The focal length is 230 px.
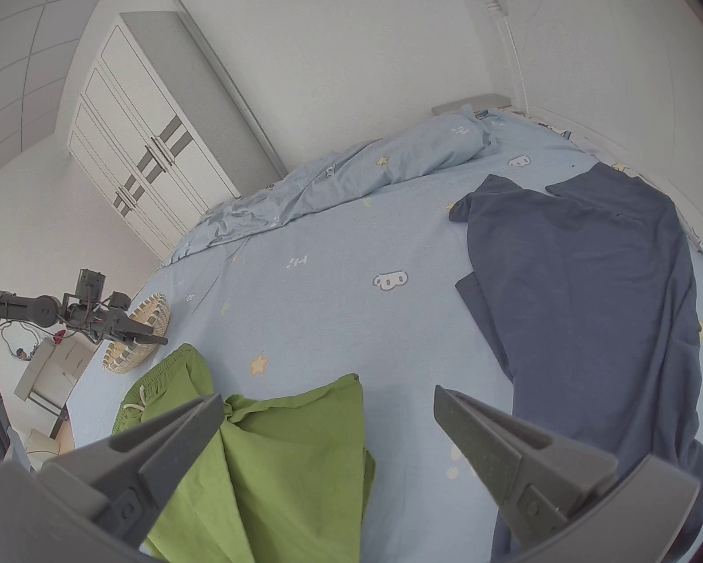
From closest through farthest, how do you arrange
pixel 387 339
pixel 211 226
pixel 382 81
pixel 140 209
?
pixel 387 339 → pixel 211 226 → pixel 382 81 → pixel 140 209

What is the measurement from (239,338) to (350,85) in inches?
60.67

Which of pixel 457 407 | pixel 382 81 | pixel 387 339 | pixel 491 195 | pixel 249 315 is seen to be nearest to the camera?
pixel 457 407

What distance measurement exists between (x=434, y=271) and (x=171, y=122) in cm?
160.5

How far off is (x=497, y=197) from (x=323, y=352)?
350mm

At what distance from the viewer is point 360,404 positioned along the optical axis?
0.187 m

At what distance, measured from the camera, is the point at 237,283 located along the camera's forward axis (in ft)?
1.750

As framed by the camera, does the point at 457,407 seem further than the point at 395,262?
No

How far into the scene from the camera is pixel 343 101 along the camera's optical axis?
124.3 cm

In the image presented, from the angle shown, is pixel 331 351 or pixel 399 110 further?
pixel 399 110

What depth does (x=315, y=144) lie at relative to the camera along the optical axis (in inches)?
58.40

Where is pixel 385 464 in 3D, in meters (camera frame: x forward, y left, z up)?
(0.179, -0.036, -0.169)

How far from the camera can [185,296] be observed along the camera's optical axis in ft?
2.039

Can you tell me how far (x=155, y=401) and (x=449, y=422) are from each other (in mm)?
445

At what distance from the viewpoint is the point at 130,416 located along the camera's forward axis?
10.63 inches

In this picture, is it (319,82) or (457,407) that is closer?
(457,407)

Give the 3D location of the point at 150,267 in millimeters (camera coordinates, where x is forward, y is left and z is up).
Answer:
(1938, 2171, 164)

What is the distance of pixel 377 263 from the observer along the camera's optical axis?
1.267 feet

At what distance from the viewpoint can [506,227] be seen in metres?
0.303

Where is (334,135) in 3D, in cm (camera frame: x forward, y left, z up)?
(141.6, 9.5, 99.4)

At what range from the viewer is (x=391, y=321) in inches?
11.67

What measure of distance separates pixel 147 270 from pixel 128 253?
28.1 centimetres

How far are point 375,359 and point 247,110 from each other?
1.834 m
